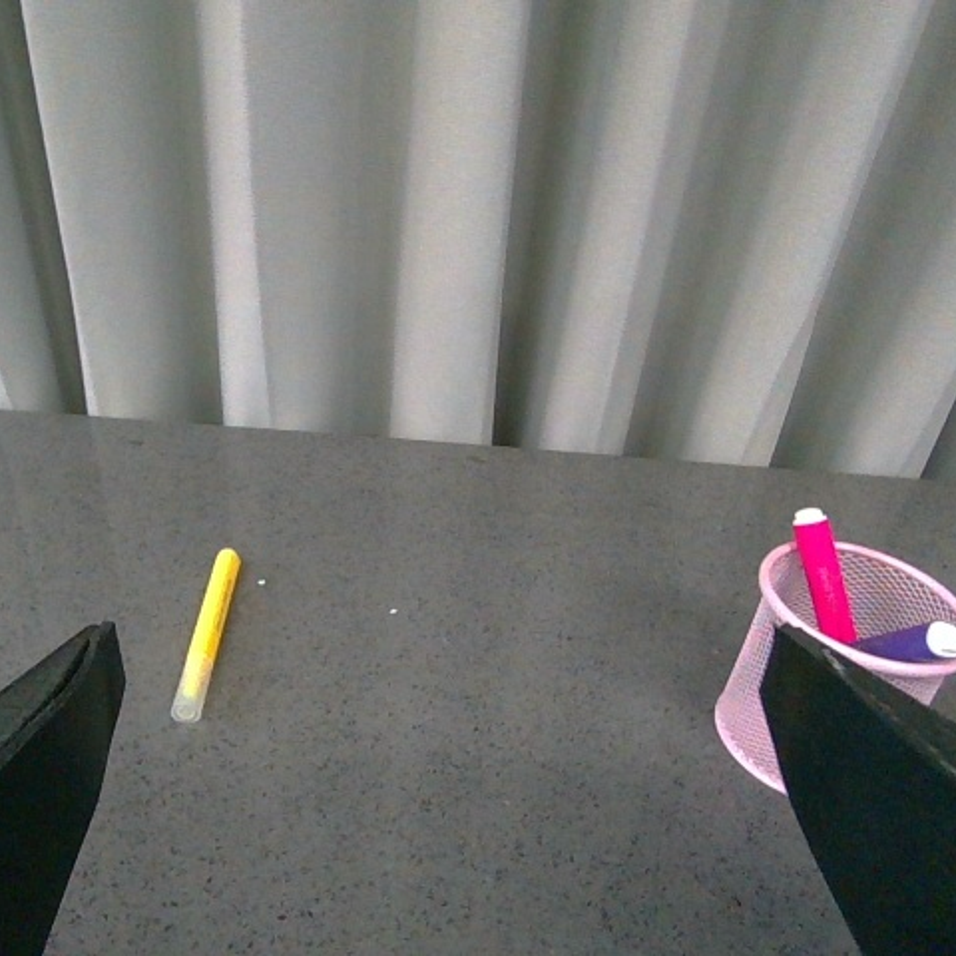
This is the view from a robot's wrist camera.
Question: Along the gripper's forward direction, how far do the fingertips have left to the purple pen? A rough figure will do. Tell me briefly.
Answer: About 180 millimetres along the axis.

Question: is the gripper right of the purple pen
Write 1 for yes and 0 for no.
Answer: 0

